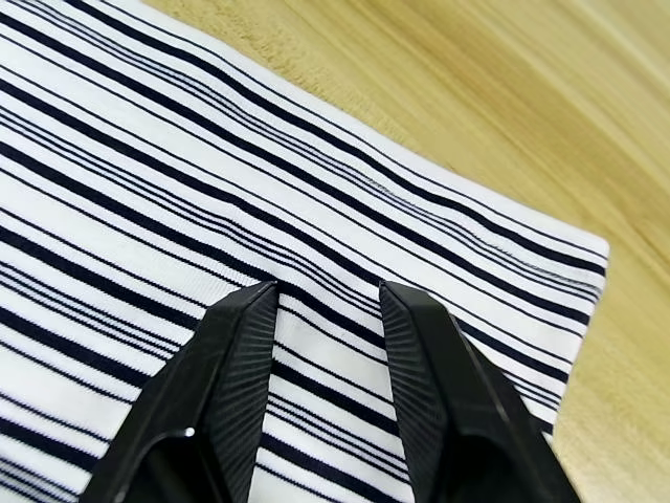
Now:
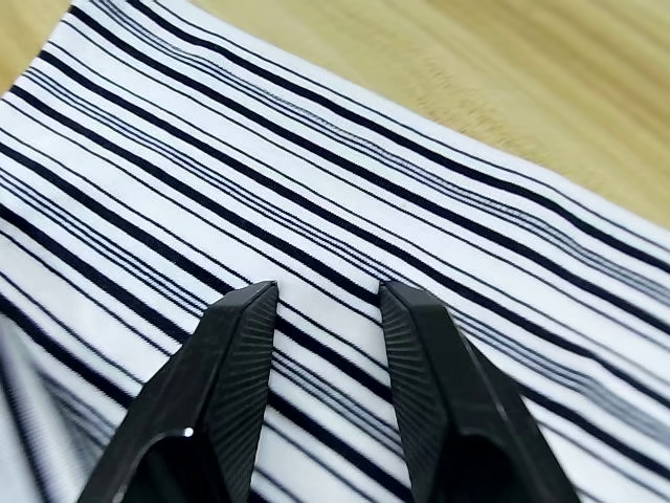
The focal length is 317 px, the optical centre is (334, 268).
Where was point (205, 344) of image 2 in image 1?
on the gripper
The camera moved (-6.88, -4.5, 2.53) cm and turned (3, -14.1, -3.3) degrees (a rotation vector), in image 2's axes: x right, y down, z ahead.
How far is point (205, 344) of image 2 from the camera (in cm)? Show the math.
In image 1: it moves with the camera, so can't triangulate
Estimated depth ≈ 6.3 cm
